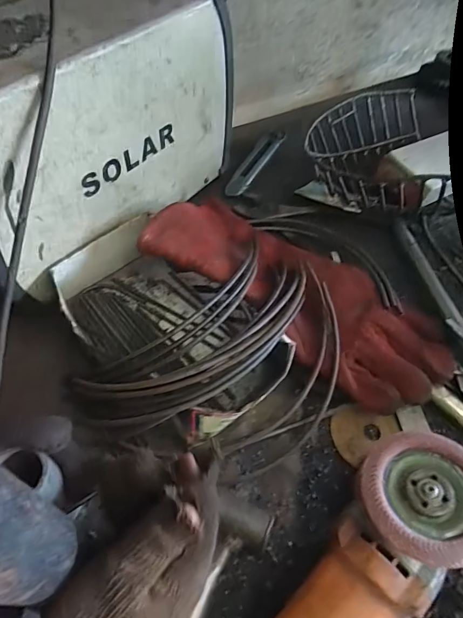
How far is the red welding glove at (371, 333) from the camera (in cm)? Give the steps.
Edge pixels: (169, 205), (431, 392)
True size ≈ 34.1 cm
Size in pixels = √((431 − 169)² + (392 − 205)²) = 322 px
Focal length ≈ 410 px
Distance = focal length × true size / size in pixels = 410 × 34.1 / 322 = 43.4 cm
